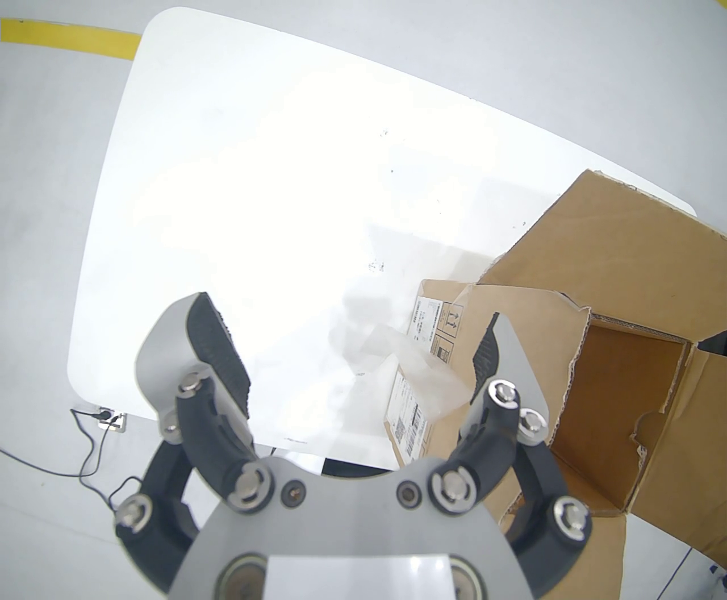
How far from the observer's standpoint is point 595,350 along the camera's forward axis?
410 millimetres

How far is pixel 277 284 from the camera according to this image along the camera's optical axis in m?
0.393

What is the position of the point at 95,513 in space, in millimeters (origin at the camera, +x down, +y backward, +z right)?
(862, -988, -1050)

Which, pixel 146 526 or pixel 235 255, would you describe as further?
pixel 235 255

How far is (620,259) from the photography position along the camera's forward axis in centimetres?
19.0

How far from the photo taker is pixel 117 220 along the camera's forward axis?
1.189 ft

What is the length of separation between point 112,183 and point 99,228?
6.4 cm

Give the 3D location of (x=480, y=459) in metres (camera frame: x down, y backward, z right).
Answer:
(0.039, -0.066, 0.032)

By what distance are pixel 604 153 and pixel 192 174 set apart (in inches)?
60.84

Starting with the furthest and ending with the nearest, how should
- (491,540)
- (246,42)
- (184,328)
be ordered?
(246,42)
(184,328)
(491,540)

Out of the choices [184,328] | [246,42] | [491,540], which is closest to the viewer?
[491,540]

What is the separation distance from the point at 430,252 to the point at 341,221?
141 mm

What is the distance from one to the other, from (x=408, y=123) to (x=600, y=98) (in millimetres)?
1326

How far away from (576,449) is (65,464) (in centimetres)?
163.2

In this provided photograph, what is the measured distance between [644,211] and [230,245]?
423 millimetres

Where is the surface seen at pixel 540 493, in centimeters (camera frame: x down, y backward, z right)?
(5.2, -7.0, 5.1)

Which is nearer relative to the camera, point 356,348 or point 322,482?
point 322,482

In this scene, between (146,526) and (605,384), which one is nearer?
(146,526)

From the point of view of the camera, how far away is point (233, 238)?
1.247 ft

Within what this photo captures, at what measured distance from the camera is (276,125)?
369mm

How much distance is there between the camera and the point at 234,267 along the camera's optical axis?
38.5cm

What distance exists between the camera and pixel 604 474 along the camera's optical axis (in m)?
0.347

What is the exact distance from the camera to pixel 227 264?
383 mm
